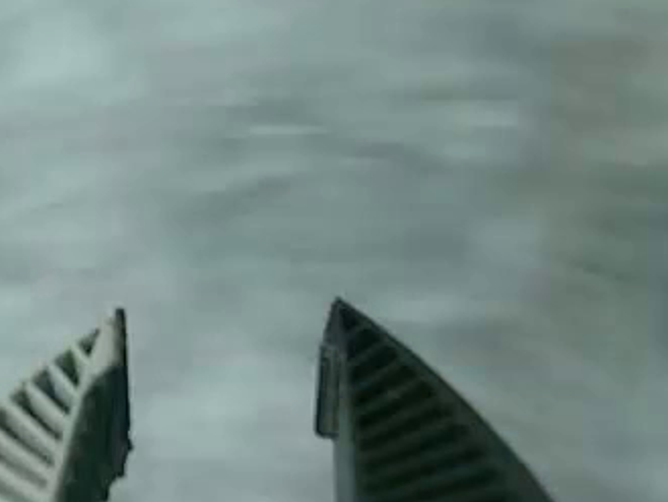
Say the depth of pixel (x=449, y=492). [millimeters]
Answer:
96 mm
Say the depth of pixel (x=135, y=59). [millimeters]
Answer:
137 mm
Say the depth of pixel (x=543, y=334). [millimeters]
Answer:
150 mm
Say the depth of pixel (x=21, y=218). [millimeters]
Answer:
139 mm
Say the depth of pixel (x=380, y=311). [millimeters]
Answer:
148 mm
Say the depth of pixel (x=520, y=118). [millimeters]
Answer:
144 mm
